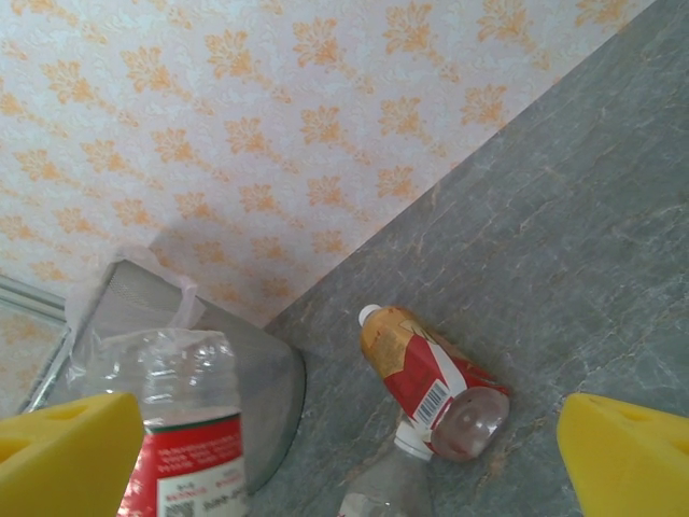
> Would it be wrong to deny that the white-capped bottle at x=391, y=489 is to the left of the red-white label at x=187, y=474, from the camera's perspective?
No.
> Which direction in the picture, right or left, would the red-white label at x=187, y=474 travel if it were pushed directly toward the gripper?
Right.
